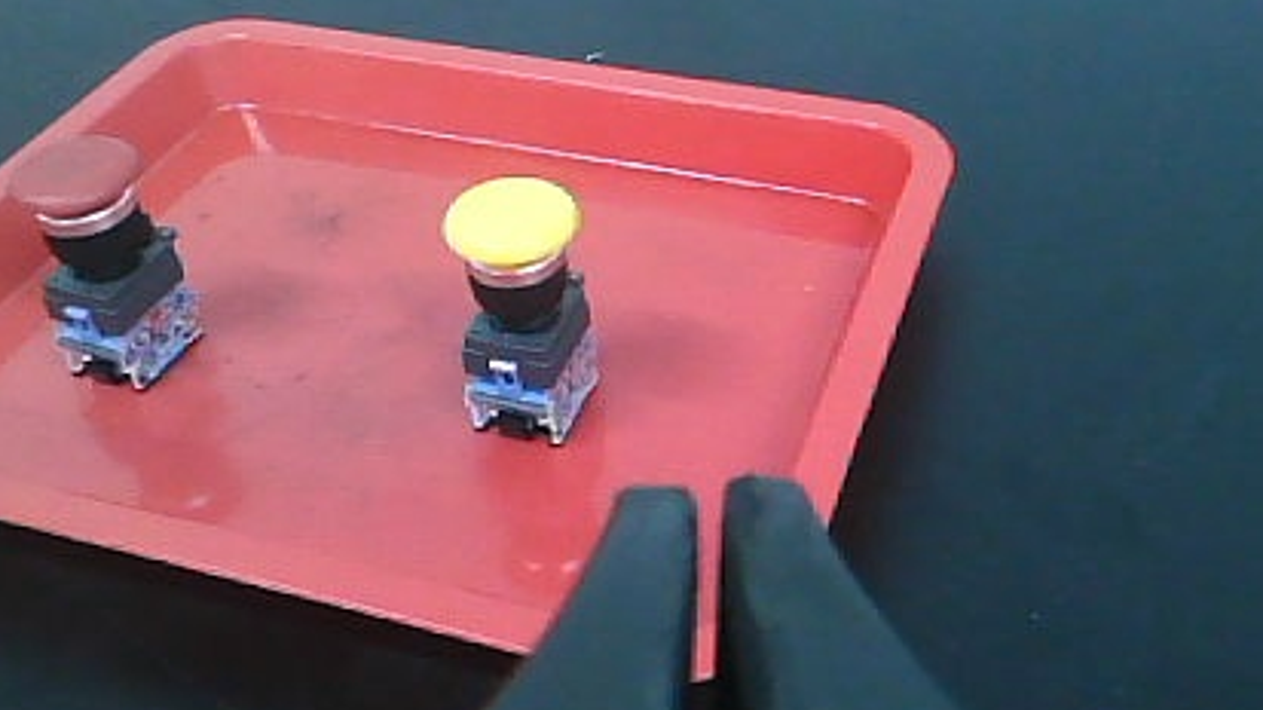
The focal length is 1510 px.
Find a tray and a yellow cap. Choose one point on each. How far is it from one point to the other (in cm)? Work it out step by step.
Tray: pixel (310, 463), depth ≈ 46.1 cm
Yellow cap: pixel (512, 221), depth ≈ 43.1 cm
Gap across the image ≈ 9.8 cm
Depth gap = 46.1 - 43.1 = 3.0 cm
Straight-line distance = √(gap across the image² + depth gap²) = √(9.8² + 3.0²) = 10.2 cm
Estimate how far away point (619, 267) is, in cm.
53.4
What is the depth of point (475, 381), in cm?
46.0
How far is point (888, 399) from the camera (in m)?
0.48
